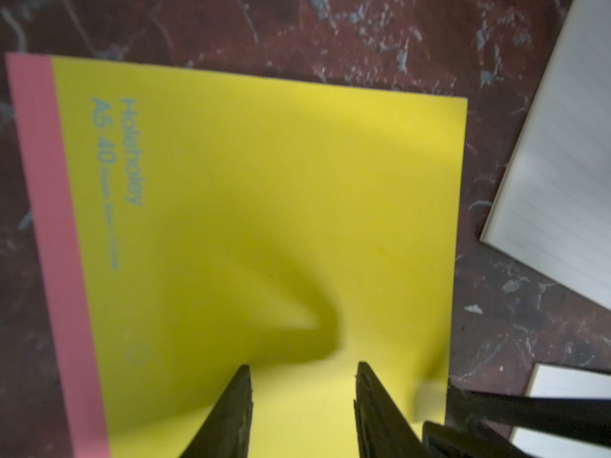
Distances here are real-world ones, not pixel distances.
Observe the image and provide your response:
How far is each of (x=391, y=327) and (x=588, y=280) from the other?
0.145 metres

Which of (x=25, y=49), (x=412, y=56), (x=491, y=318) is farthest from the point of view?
(x=491, y=318)

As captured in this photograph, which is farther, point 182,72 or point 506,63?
point 506,63

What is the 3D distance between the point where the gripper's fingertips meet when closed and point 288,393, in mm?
18

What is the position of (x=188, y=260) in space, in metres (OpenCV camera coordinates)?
(-0.040, 0.010, 0.087)

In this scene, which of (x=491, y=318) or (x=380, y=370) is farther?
(x=491, y=318)

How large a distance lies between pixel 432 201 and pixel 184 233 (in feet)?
0.338

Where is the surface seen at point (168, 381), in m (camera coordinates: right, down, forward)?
(-0.049, 0.051, 0.091)

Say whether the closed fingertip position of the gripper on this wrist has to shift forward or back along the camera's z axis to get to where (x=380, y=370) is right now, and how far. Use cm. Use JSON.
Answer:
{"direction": "forward", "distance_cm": 2.4}

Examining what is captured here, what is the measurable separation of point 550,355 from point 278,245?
19.6cm

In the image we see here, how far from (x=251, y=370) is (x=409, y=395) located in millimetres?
82

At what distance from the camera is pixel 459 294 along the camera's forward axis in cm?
13.2

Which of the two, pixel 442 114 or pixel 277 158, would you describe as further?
pixel 442 114

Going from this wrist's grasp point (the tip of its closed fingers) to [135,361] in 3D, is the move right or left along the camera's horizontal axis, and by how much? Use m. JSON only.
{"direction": "left", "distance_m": 0.057}

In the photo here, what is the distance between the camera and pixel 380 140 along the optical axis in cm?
10.3

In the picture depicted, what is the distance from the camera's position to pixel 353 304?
0.109 m

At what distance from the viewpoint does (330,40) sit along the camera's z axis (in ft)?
0.304

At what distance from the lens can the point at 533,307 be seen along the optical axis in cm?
15.3

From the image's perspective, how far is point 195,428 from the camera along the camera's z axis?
9.6 centimetres

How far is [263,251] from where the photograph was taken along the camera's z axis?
0.094 metres

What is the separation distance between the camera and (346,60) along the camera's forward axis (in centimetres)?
9.6

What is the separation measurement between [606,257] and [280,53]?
22.6cm

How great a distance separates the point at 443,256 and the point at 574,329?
0.130 metres

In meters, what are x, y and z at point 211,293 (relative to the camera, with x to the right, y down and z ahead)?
(-0.033, 0.021, 0.090)

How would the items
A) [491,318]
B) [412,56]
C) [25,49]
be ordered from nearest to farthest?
[25,49], [412,56], [491,318]

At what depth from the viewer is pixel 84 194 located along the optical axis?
2.98 inches

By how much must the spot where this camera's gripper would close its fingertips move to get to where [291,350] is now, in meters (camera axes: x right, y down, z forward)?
(-0.005, -0.004, 0.008)
